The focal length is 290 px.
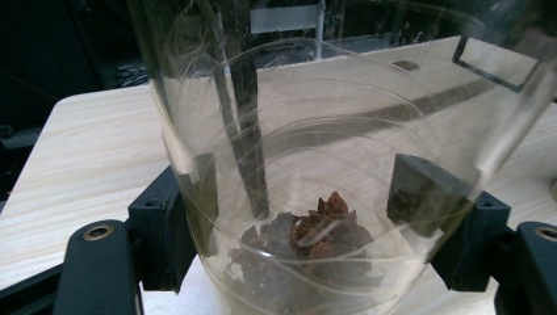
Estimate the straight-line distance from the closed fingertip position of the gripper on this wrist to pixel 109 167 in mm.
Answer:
250

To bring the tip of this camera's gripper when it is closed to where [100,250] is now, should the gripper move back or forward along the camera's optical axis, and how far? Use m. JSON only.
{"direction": "back", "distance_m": 0.056}

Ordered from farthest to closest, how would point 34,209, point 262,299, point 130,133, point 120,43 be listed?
point 120,43 → point 130,133 → point 34,209 → point 262,299

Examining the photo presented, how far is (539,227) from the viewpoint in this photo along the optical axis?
0.066m

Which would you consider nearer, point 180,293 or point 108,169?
point 180,293

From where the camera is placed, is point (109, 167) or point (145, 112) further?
point (145, 112)

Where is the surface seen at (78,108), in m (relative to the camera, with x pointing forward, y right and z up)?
(0.378, -0.268, 0.066)

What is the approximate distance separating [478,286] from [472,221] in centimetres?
2.0

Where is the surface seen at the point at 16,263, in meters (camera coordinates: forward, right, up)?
(0.205, -0.190, -0.076)

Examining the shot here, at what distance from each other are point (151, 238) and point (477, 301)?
8.43 inches

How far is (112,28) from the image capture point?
1.846 meters

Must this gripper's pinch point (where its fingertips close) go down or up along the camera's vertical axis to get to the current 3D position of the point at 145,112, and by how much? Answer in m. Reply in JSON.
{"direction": "up", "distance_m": 0.067}

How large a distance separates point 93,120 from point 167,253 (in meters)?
0.356

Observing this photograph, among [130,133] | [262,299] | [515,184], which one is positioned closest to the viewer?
[262,299]

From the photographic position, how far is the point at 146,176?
27.7 cm

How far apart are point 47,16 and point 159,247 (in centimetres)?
158.4

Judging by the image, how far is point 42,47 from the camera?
1.240m

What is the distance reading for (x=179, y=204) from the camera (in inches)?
3.09

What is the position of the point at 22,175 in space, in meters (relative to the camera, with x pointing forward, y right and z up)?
(0.278, -0.251, -0.017)

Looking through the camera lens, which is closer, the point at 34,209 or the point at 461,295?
the point at 461,295

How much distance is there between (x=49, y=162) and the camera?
0.293m

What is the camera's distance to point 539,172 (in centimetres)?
28.4

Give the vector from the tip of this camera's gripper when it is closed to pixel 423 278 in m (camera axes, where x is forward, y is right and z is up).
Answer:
(0.086, 0.092, -0.078)

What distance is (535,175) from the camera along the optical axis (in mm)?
282

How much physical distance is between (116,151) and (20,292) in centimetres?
28.1

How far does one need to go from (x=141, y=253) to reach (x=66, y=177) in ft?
0.878

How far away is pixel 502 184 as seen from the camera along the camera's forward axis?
10.71 inches
